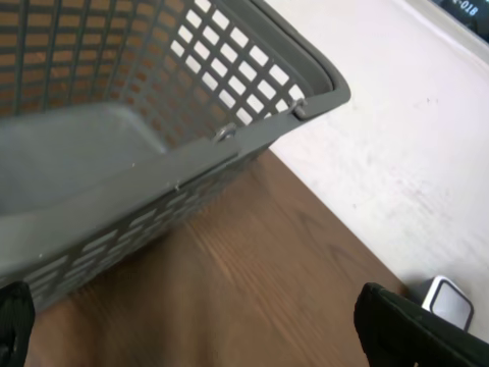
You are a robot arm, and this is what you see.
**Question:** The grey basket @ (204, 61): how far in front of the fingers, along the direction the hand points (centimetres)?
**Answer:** Approx. 39.1 centimetres.

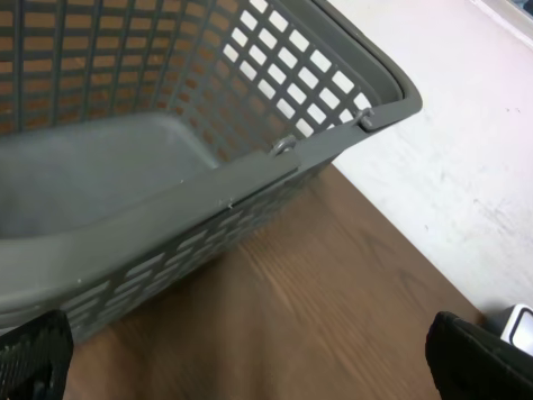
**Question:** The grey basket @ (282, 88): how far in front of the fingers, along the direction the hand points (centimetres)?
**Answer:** Approx. 36.8 centimetres.

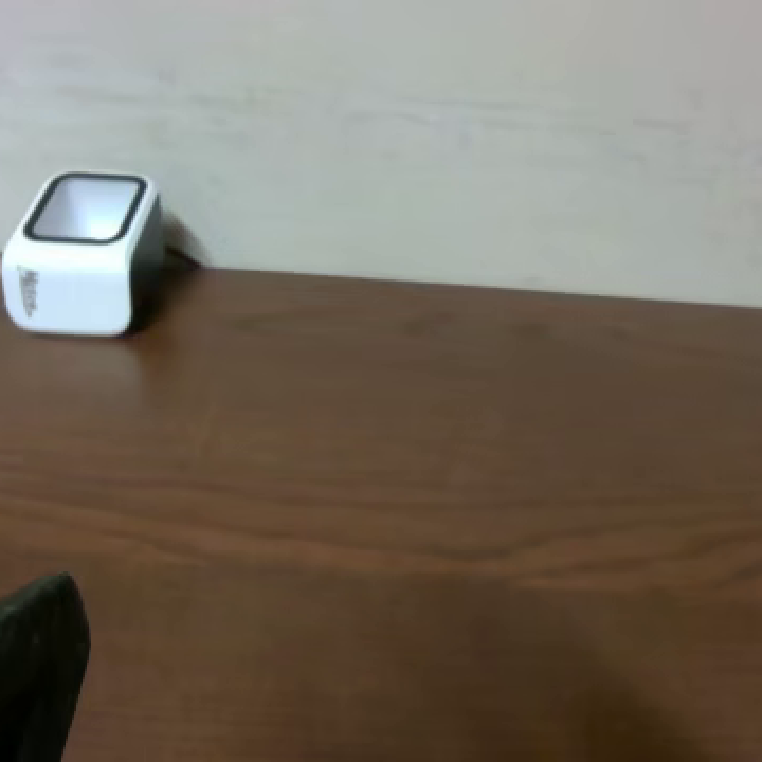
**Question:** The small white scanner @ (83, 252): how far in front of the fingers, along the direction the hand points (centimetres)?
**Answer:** Approx. 37.4 centimetres.

